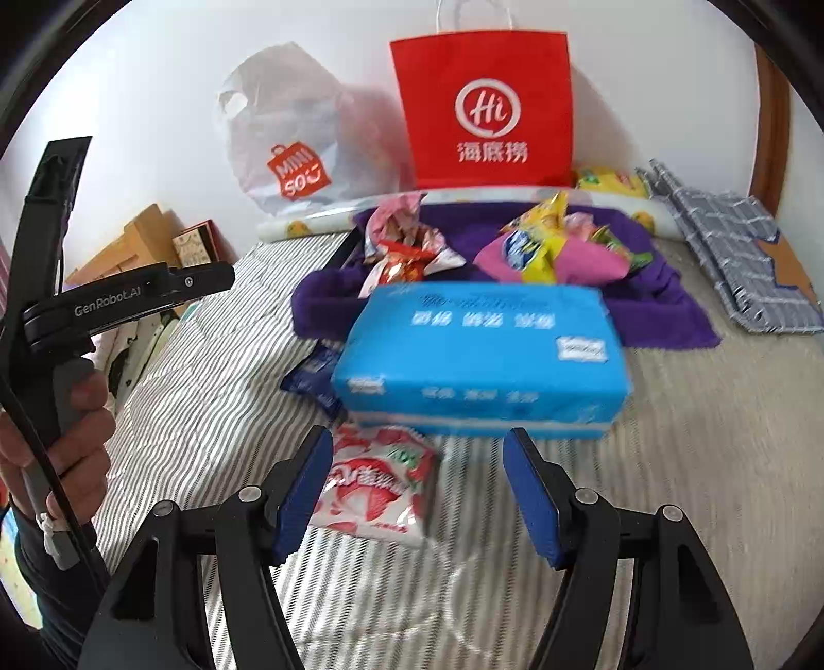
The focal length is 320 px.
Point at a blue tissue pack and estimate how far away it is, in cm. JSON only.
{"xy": [484, 356], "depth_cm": 15.5}
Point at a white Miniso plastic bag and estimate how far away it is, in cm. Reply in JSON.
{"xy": [289, 139], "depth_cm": 34.7}
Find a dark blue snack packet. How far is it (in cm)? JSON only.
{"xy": [314, 377], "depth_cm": 22.2}
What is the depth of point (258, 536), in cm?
6.0
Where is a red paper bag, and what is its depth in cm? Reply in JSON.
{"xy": [484, 109], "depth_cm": 31.7}
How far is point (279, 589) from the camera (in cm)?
13.1
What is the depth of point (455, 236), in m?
0.361
